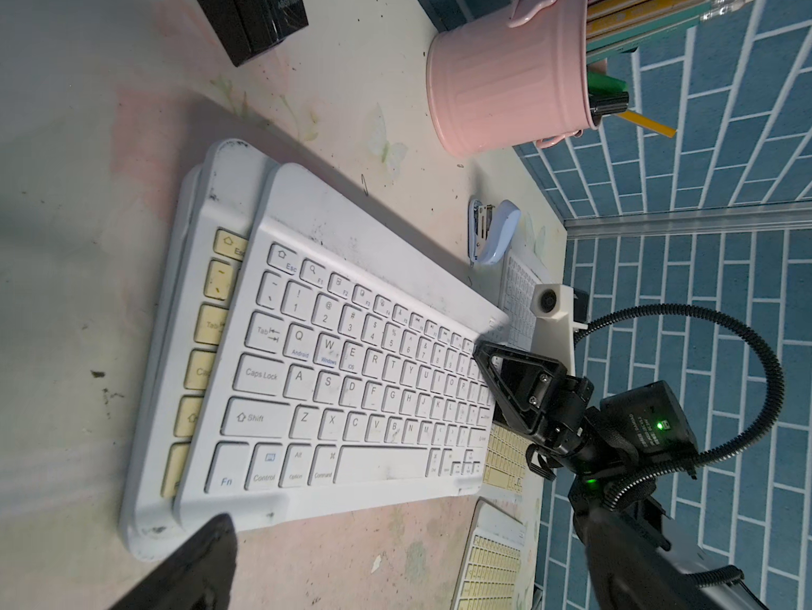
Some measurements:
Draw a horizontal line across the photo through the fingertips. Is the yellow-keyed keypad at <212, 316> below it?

No.

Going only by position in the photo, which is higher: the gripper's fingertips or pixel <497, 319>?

Pixel <497, 319> is higher in the photo.

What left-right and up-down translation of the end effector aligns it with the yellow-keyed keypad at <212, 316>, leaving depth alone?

Slide 3.0 in to the left and 1.0 in up.

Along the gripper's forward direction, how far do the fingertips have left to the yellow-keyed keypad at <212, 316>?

2.3 in ahead.

